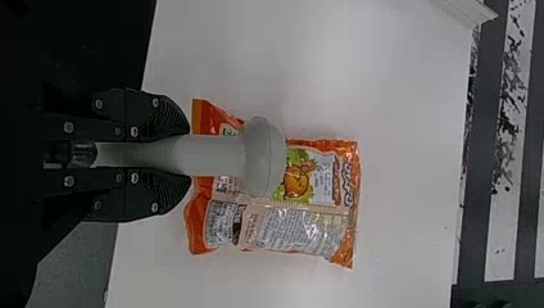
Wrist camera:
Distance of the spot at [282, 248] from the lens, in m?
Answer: 0.312 meters
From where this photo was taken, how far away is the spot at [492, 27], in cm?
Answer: 199.7 centimeters
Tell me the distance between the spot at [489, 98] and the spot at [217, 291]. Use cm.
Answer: 236.9 centimeters
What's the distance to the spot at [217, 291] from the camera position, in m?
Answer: 0.332 meters
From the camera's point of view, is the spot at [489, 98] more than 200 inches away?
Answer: no
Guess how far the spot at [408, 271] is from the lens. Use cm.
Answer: 49.0 centimeters
